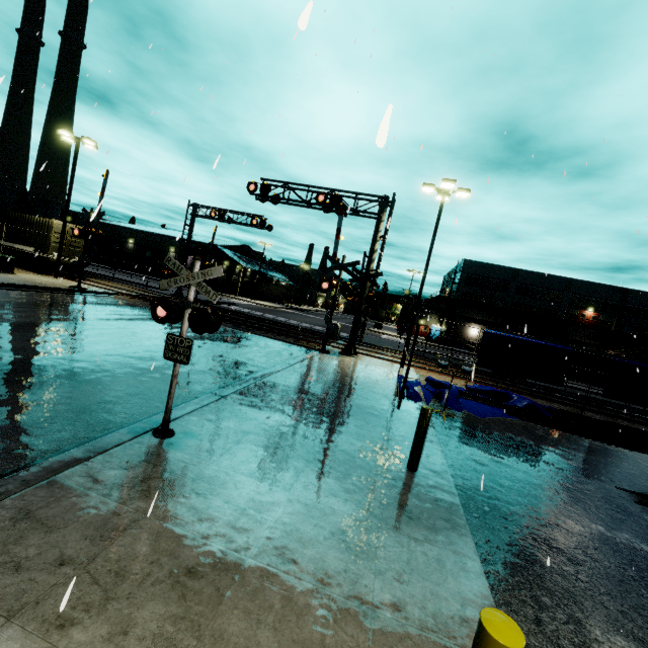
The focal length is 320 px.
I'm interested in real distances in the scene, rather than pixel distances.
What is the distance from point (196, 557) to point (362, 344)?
21.1 m

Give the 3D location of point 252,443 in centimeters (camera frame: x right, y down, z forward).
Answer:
(-123, 207, 558)

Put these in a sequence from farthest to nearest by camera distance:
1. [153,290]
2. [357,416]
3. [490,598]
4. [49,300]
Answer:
[153,290] > [49,300] > [357,416] > [490,598]

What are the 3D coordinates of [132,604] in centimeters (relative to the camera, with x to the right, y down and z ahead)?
(-152, 222, 256)

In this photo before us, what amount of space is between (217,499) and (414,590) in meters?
2.40

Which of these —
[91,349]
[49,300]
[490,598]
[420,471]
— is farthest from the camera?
[49,300]

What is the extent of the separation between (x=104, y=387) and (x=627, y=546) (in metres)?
10.2

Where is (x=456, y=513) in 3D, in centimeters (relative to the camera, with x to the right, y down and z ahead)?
(198, 284, 485)

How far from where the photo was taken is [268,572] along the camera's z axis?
3127 millimetres

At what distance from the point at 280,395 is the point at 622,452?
39.2 feet

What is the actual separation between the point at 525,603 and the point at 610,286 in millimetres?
64495

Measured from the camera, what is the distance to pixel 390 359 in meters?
19.1

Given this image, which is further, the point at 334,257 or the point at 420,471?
the point at 334,257

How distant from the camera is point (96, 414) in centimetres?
592

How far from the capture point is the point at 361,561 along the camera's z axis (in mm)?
3525

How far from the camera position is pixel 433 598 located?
10.7 ft

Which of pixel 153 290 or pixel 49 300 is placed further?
pixel 153 290

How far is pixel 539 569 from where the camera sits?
425 centimetres

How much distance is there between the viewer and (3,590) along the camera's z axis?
245cm

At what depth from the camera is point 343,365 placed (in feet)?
48.7

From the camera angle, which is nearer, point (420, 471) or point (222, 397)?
point (420, 471)

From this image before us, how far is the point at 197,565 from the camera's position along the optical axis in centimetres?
303

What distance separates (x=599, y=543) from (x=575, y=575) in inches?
56.2
